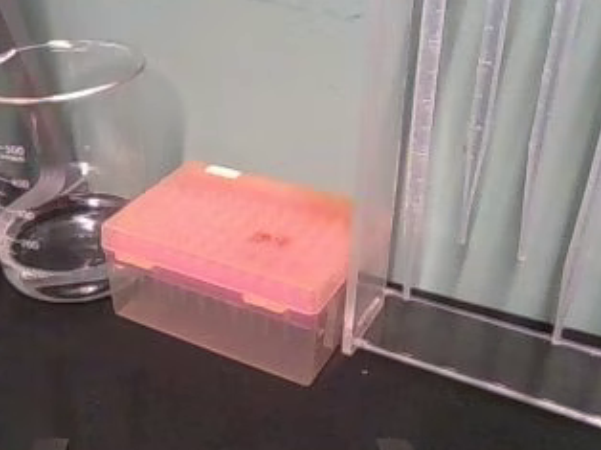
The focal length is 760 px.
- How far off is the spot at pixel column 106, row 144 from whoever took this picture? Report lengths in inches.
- Approximately 13.8 in.
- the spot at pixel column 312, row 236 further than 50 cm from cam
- Nope.
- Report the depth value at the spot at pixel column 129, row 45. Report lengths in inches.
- Approximately 16.2 in.
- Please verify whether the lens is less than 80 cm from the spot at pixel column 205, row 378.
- Yep.
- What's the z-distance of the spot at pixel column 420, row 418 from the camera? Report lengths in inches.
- Approximately 12.9 in.
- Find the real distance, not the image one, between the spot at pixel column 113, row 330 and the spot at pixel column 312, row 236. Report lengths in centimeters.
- Approximately 11.0 cm.
